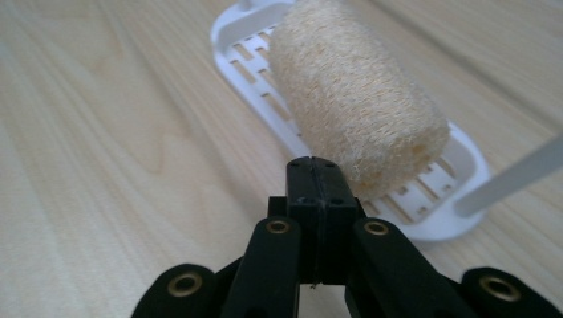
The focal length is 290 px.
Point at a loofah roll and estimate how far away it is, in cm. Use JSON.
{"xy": [372, 123], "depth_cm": 10.1}
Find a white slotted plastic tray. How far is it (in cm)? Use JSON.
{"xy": [418, 207], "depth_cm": 13.0}
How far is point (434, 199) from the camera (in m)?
0.132
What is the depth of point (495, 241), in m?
0.125
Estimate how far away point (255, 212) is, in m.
0.129
